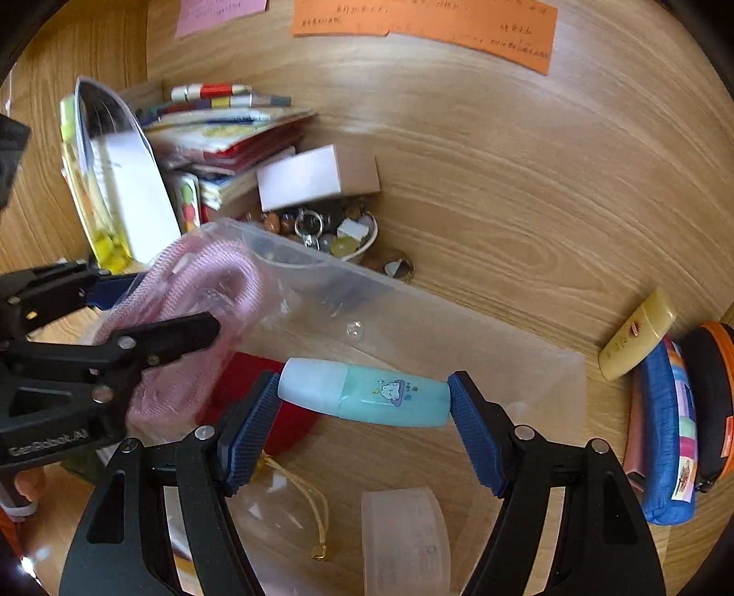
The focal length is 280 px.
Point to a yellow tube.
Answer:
[638, 339]

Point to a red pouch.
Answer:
(236, 380)

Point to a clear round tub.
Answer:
(404, 537)

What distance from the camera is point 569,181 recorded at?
6.26 inches

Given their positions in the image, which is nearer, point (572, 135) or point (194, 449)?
point (194, 449)

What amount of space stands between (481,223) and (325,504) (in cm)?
23.4

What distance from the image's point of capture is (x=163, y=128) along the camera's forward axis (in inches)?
6.39

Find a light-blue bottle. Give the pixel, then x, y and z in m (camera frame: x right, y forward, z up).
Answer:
(367, 392), at (0.002, 0.105, -0.034)

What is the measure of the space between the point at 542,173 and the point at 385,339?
17.5cm

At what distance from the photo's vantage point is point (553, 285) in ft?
0.720

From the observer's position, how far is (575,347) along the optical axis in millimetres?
223

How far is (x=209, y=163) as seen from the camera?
156mm

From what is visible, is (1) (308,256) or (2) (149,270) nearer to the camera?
(2) (149,270)

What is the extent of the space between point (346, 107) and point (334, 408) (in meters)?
0.223

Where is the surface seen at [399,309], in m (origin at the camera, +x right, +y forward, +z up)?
(0.021, 0.159, -0.003)

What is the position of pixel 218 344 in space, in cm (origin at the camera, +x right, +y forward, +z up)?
(-7.4, 13.2, -2.1)

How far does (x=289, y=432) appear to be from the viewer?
14.7 centimetres

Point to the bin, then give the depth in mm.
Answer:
[505,349], 140 mm

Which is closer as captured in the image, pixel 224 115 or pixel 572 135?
pixel 572 135

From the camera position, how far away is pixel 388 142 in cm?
20.3

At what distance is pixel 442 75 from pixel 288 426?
256 mm

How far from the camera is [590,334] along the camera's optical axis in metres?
0.227
